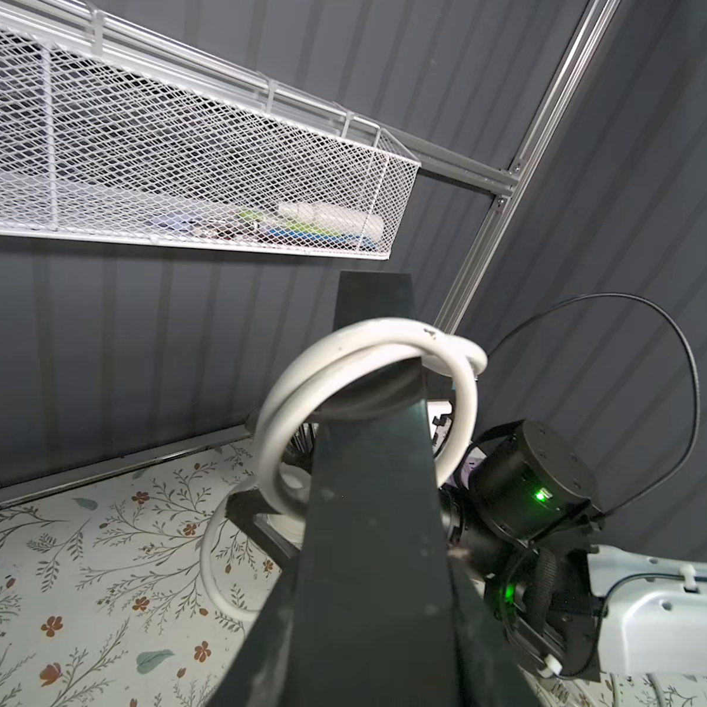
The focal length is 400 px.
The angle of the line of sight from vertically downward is 59 deg.
